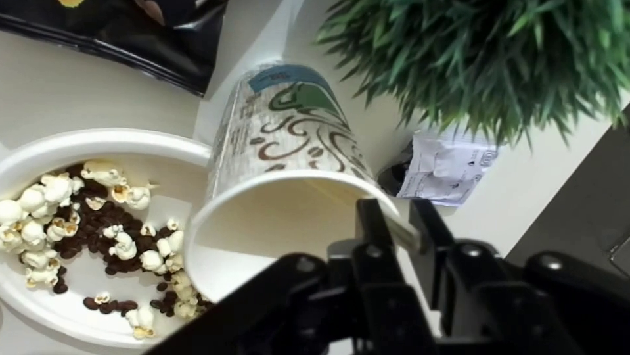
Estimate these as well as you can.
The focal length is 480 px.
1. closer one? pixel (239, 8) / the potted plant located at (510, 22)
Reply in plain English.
The potted plant located at (510, 22) is closer to the camera.
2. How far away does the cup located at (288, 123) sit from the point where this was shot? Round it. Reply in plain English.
It's roughly 18 cm from the lens.
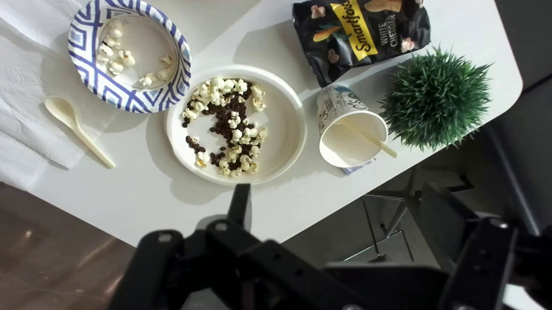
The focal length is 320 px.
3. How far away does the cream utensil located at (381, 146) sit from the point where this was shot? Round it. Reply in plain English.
It's roughly 41 cm from the lens.
